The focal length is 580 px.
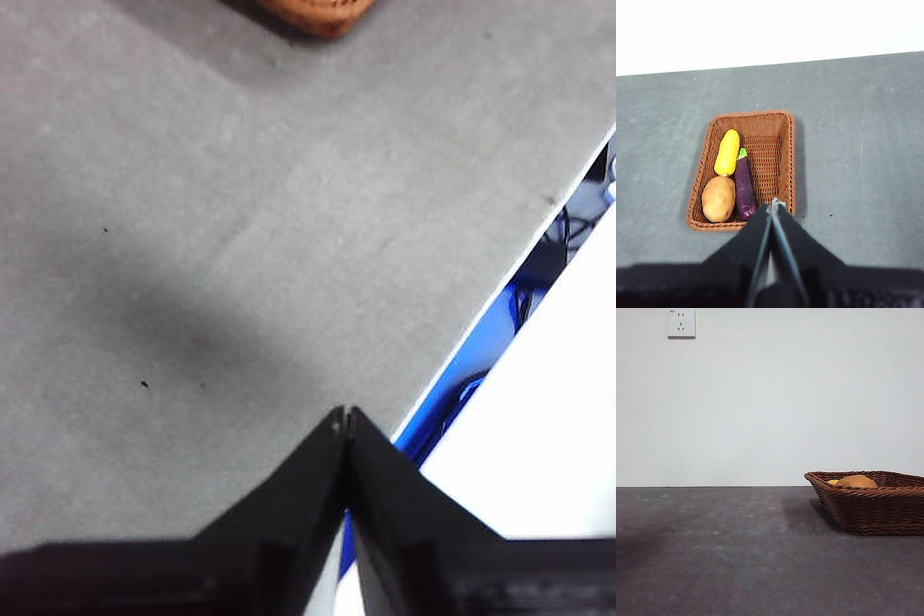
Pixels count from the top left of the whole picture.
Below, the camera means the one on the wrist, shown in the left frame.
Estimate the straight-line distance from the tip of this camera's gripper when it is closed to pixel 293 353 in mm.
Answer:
262

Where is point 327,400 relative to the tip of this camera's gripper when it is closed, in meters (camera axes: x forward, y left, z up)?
(0.249, -0.004, -0.034)

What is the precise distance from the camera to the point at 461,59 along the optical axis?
46.3cm

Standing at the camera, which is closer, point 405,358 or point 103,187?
point 405,358

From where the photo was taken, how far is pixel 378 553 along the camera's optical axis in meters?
0.087

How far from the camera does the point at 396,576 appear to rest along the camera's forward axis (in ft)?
0.245

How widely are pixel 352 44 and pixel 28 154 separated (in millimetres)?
267

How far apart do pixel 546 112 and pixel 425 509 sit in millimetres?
433

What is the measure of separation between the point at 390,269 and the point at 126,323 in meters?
0.186

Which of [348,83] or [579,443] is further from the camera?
[348,83]

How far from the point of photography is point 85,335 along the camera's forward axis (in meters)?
0.410

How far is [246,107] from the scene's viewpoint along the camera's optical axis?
460 mm

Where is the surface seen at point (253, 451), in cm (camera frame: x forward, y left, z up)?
(37.5, 3.5, -9.1)

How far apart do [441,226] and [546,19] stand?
0.694 feet

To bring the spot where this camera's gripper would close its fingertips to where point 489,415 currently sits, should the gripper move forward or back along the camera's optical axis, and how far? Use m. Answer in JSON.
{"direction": "forward", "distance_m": 0.237}

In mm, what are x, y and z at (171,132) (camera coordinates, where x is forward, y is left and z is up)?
(458, 105, 135)

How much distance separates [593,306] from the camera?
0.387 metres

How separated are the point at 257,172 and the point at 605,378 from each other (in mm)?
284

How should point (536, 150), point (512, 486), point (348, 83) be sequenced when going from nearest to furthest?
point (512, 486) < point (536, 150) < point (348, 83)

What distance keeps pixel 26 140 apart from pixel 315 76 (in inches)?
9.03

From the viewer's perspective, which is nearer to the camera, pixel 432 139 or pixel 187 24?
pixel 432 139

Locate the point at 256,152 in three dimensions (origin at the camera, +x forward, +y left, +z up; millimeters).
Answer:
(447, 39, 119)

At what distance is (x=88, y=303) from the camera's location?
1.370ft

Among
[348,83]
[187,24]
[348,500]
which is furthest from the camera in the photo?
[187,24]

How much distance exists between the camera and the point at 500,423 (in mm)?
367

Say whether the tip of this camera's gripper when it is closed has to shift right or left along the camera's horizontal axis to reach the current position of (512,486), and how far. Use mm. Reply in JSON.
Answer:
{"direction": "right", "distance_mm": 118}

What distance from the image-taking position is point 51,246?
434 millimetres
